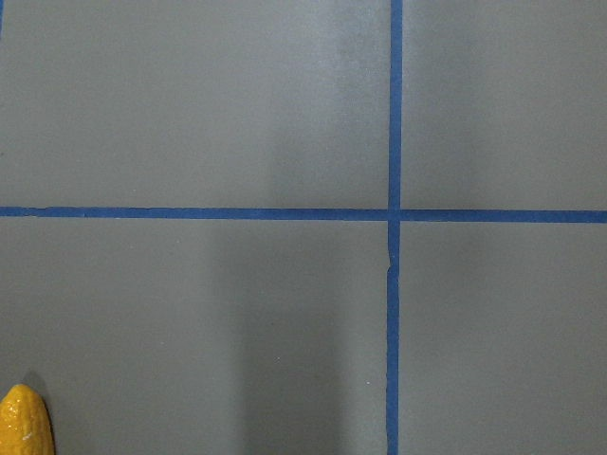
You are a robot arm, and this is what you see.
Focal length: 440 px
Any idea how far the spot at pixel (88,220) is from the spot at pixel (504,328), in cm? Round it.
about 38 centimeters
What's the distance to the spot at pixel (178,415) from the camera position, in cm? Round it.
about 39 centimeters
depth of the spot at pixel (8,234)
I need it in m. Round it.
about 0.43 meters
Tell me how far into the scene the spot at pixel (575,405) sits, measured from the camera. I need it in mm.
about 344 millimeters
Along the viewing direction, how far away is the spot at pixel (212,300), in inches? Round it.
about 15 inches
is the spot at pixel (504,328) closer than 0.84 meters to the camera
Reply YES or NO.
YES
